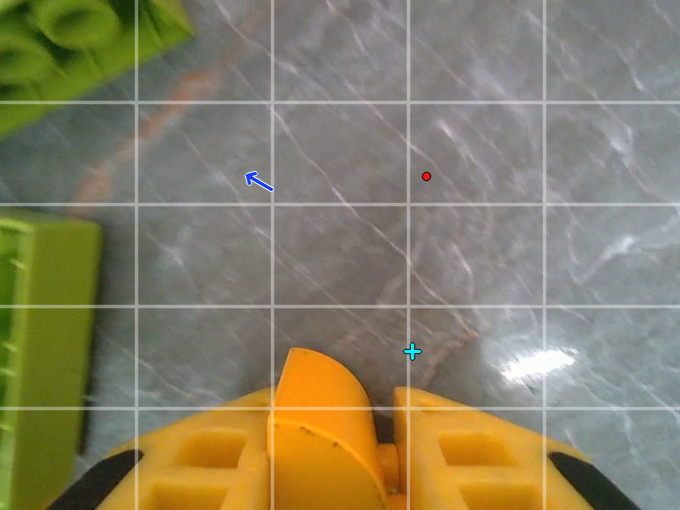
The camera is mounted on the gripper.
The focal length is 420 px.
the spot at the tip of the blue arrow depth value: 9.4 cm
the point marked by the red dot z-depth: 9.0 cm
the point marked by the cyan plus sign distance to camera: 9.4 cm
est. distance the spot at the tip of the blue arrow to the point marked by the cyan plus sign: 5.5 cm
